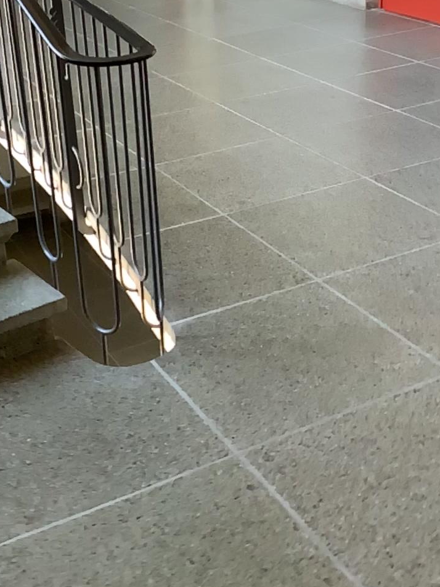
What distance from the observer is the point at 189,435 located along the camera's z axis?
2586mm

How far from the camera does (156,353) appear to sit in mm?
2944

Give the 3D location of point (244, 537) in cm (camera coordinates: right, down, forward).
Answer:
(5, 53, 224)

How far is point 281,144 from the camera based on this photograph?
4492mm

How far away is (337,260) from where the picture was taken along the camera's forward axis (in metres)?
3.43

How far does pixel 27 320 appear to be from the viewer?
295 cm

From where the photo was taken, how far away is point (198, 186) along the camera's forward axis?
4092mm

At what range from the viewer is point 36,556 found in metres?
2.21

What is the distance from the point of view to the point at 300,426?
102 inches

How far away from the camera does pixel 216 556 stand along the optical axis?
2.19m
